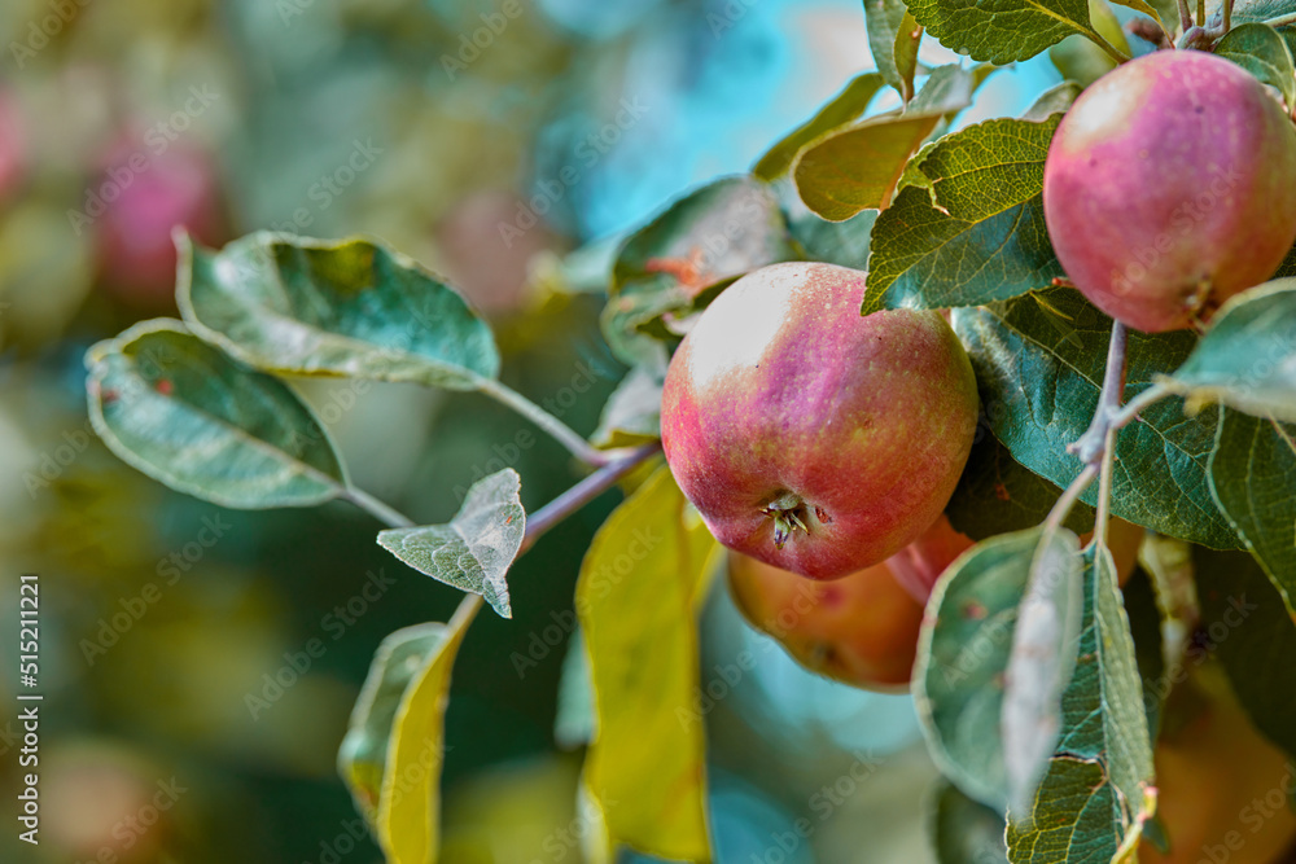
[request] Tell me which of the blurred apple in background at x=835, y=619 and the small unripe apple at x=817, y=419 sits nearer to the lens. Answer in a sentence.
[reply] In this photo, of the blurred apple in background at x=835, y=619 and the small unripe apple at x=817, y=419, the one closer to the camera is the small unripe apple.
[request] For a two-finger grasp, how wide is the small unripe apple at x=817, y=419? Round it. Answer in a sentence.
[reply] The physical width of the small unripe apple at x=817, y=419 comes out to 5 cm.
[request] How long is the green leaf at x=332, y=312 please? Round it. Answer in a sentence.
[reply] The length of the green leaf at x=332, y=312 is about 7 cm.
